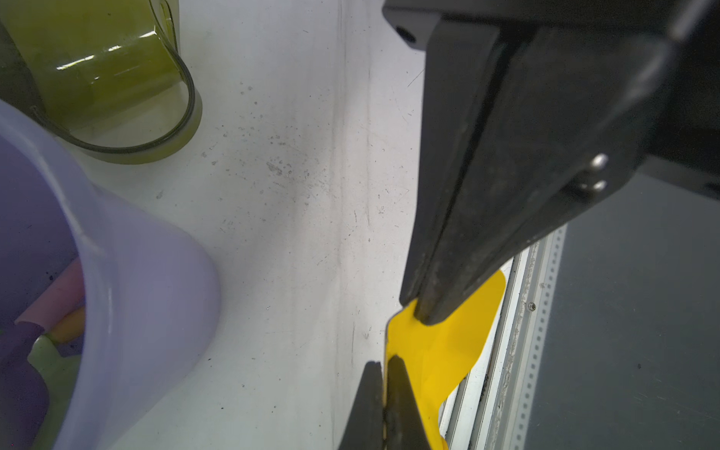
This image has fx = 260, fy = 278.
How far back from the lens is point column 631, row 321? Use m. The camera is 0.328 meters from point column 631, row 321.
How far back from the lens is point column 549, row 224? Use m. The camera is 0.072 meters from point column 549, row 224.
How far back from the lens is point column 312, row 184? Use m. The camera is 0.299 meters from point column 312, row 184.
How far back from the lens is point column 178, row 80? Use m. The camera is 0.256 meters from point column 178, row 80.
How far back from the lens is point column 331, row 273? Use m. The camera is 0.287 meters from point column 331, row 273.
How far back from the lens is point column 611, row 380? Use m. The camera is 0.318 meters from point column 611, row 380.
